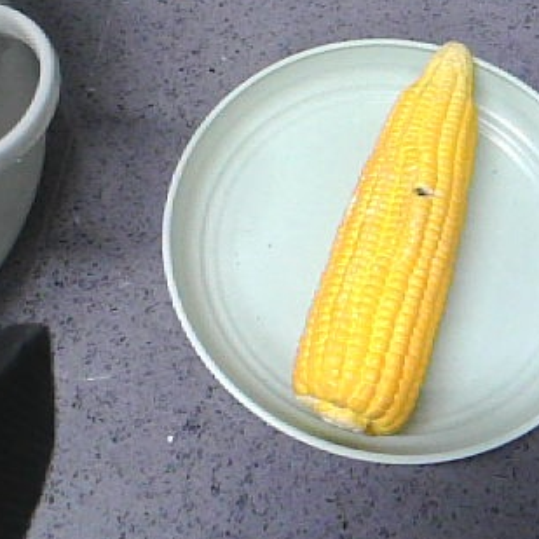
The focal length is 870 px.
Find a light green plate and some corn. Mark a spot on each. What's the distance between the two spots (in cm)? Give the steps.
Light green plate: pixel (264, 177), depth ≈ 39.7 cm
Corn: pixel (365, 349), depth ≈ 32.0 cm
Offset across the image ≈ 7.6 cm
Depth offset = 39.7 - 32.0 = 7.7 cm
Total distance = √(offset across the image² + depth offset²) = √(7.6² + 7.7²) = 10.8 cm
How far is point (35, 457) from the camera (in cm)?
11.4
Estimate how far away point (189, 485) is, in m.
0.341
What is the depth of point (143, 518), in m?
0.335
